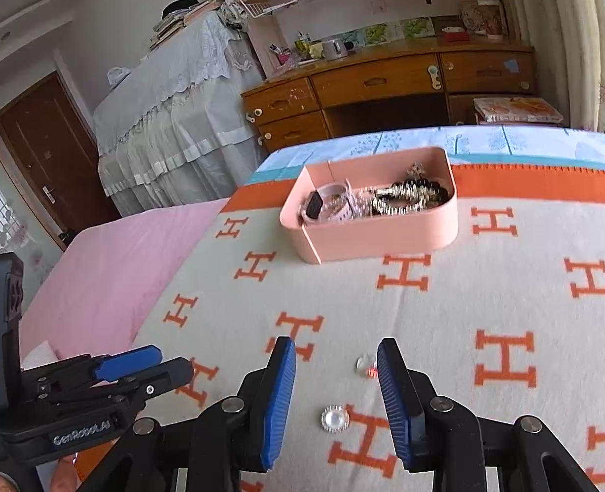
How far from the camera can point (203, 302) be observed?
13.51 inches

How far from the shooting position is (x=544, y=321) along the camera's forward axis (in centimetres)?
16.6

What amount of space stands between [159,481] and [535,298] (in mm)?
257

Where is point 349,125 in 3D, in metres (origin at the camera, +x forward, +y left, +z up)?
(1.294, -0.204, 0.556)

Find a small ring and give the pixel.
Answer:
[364,364]

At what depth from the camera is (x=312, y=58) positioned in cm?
133.9

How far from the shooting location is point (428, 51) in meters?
0.81

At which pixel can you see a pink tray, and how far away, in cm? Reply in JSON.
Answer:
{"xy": [381, 236], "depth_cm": 26.7}

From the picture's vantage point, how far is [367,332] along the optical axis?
0.750 ft

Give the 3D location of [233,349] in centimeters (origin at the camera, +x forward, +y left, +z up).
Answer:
(27.1, 6.7, -9.6)

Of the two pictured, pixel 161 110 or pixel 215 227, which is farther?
pixel 161 110

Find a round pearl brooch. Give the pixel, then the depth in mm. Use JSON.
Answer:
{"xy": [335, 417], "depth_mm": 183}

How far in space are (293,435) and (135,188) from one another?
6.889 feet

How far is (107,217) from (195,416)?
3388 mm

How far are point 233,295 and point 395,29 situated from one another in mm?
1558

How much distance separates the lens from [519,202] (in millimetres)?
260

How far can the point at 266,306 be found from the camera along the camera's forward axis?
0.30 metres

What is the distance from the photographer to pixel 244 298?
1.045 ft

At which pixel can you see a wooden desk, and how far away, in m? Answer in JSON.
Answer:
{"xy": [386, 83], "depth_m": 0.968}

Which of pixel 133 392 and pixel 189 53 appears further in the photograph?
pixel 189 53

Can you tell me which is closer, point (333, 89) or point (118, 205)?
point (333, 89)
